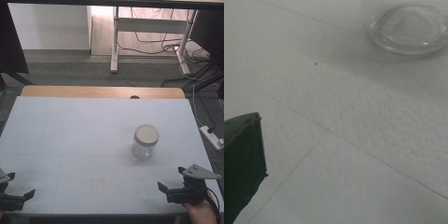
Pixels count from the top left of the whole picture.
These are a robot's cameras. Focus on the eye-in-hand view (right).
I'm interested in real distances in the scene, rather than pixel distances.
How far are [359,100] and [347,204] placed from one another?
72 mm

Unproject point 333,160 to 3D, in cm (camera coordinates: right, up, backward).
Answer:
(-0.1, -3.0, -16.2)

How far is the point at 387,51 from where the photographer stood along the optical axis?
209 mm

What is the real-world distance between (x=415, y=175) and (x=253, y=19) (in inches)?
8.86

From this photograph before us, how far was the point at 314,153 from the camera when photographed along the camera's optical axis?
16.8cm

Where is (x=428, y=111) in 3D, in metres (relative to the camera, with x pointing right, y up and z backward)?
(0.062, 0.000, -0.168)

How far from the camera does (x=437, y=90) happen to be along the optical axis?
0.579 ft

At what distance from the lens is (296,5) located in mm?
277

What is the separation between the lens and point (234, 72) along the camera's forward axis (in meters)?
0.23

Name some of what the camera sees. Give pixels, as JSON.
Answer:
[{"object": "upright glass jar", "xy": [416, 8]}]

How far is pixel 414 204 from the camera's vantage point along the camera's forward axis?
0.446 feet

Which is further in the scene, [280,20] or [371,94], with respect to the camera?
[280,20]

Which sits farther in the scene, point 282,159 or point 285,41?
point 285,41

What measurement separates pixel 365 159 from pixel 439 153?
45 millimetres

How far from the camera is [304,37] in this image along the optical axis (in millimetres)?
241

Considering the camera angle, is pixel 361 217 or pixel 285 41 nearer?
pixel 361 217

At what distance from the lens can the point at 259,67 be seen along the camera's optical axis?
0.747 ft
